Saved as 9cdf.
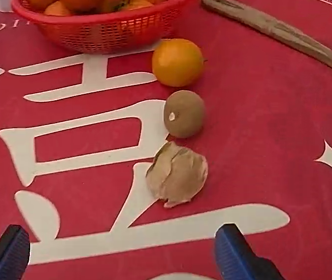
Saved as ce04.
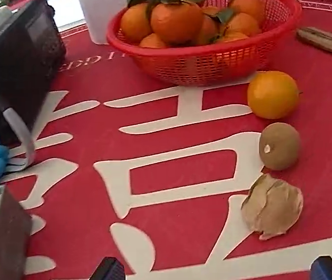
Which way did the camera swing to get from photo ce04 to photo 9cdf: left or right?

right

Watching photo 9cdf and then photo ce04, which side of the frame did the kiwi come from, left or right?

left

